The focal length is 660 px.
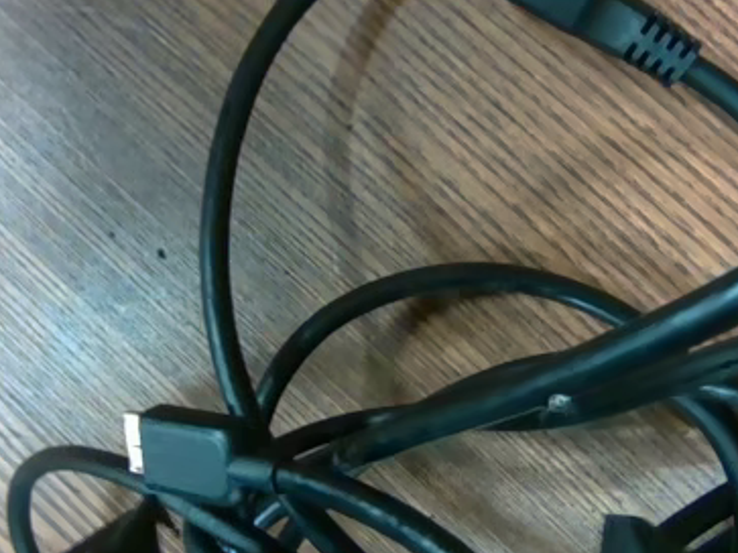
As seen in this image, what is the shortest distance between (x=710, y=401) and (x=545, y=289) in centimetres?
3.8

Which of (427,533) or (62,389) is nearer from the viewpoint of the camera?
(427,533)

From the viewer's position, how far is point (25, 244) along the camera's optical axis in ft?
0.601

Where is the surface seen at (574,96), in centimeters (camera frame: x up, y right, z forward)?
(3.7, 4.2, 13.5)

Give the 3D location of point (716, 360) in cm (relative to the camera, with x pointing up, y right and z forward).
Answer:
(-1.3, 5.5, 10.3)

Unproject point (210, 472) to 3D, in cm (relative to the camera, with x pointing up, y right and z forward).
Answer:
(-3.5, -2.8, 11.7)

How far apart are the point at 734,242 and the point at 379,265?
2.97 inches

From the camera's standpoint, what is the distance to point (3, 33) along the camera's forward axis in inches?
6.82

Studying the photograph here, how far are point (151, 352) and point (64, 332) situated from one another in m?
0.028

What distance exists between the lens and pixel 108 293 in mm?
178

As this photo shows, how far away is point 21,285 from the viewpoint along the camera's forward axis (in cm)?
18.6

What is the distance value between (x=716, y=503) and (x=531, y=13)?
107 millimetres

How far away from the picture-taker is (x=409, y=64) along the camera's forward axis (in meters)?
0.144

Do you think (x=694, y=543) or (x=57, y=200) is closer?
(x=694, y=543)

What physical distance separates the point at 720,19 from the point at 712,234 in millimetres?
41

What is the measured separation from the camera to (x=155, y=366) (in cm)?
17.8

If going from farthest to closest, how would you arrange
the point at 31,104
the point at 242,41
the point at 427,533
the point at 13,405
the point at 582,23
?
the point at 13,405
the point at 31,104
the point at 242,41
the point at 582,23
the point at 427,533

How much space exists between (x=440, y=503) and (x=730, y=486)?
6.5 cm

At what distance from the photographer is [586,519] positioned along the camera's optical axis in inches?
5.89

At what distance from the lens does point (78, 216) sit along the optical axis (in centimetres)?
17.6

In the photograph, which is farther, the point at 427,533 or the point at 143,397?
the point at 143,397

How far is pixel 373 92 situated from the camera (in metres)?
0.148

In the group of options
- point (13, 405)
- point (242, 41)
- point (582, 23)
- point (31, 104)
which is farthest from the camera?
point (13, 405)
